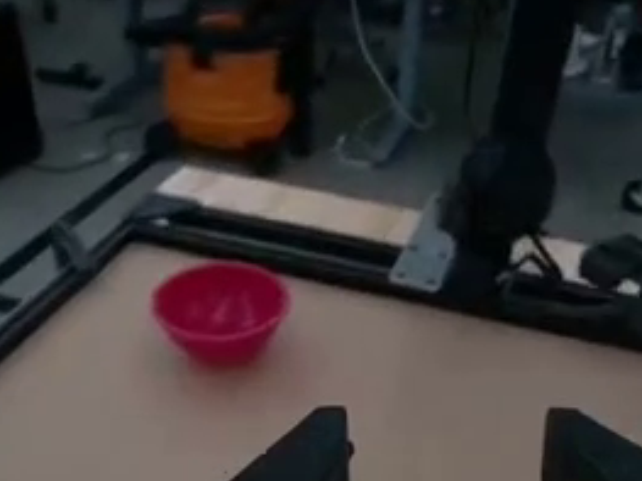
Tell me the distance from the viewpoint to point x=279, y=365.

70.3 cm

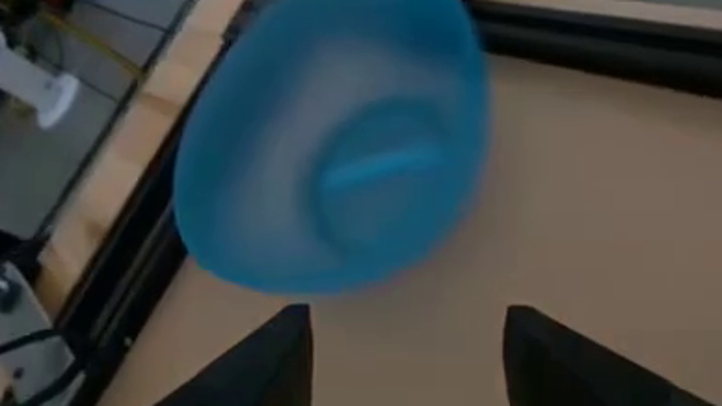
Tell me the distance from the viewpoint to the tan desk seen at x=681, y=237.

22.5 cm

